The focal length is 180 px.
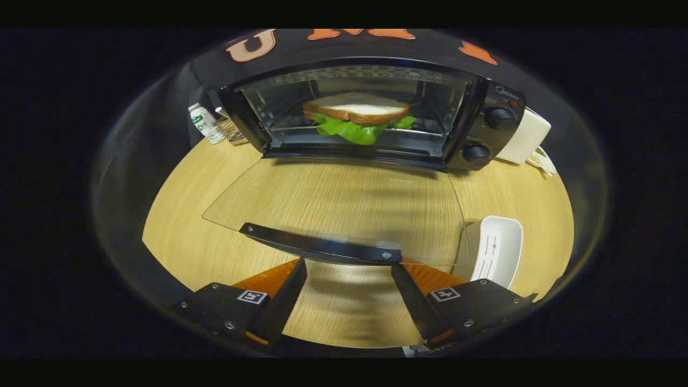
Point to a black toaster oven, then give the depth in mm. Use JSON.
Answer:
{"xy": [484, 126], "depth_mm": 127}

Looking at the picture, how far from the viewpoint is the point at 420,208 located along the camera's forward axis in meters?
0.225

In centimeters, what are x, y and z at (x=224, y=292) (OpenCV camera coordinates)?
(-7.1, 6.0, 6.8)

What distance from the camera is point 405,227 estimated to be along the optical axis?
21.8 centimetres

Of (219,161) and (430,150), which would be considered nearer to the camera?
(430,150)

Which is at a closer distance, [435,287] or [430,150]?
[435,287]

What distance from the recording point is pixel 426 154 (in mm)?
222

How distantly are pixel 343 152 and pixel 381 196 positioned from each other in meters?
0.094

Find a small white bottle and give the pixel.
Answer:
(206, 124)

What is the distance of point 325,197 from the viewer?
0.260 m

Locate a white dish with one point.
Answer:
[496, 249]

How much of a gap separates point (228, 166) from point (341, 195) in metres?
0.310

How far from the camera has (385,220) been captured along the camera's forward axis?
0.228 metres

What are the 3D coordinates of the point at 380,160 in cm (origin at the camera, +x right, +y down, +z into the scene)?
(4.5, -6.6, 24.2)

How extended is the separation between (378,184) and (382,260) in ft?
0.489

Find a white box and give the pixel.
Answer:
(530, 137)

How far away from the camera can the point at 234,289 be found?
7.4cm

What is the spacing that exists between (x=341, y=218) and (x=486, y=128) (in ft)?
0.737

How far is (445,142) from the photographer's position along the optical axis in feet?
0.649

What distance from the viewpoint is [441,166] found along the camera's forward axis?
0.706ft
